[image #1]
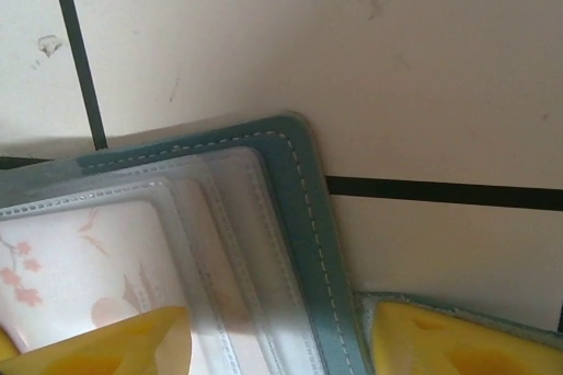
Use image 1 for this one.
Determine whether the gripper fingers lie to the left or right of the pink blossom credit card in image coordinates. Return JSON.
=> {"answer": "right"}
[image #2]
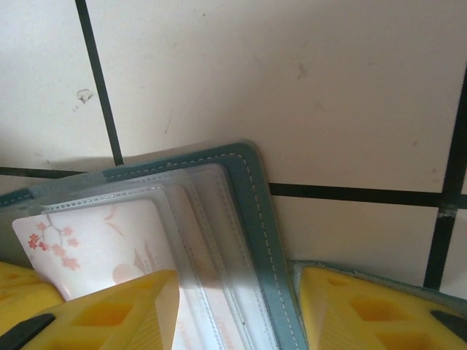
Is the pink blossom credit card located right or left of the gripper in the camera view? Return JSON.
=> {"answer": "left"}
